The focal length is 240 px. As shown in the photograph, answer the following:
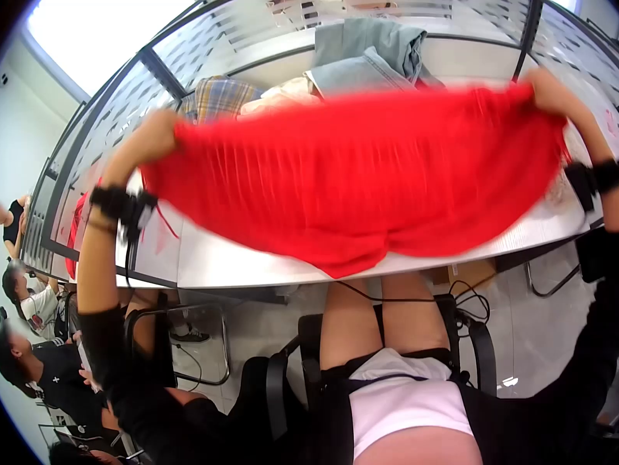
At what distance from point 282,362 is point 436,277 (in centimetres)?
67.6

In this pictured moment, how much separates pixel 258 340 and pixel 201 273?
79.8cm

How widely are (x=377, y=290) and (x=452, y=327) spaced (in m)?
0.244

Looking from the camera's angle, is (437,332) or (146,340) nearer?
(437,332)

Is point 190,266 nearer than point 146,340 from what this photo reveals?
Yes

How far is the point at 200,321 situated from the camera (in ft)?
7.619

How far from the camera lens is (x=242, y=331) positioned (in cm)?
113.0

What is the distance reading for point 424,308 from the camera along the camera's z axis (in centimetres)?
50.8

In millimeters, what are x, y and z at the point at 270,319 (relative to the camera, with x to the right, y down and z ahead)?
(-200, 432, 1123)

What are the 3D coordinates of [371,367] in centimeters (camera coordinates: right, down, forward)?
(12.1, 27.5, 41.8)

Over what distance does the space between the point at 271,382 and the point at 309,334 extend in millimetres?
201

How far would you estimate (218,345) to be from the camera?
1.125 metres

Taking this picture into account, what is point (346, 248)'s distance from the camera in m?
0.364

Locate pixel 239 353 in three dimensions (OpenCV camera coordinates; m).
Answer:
(-0.378, 0.638, 1.115)

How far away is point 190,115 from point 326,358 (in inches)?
26.48

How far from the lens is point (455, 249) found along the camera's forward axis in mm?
335

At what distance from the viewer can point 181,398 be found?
1.404ft

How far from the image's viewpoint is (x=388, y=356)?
0.433 m

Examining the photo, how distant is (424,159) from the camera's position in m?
0.245

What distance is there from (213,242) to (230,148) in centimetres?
28.6
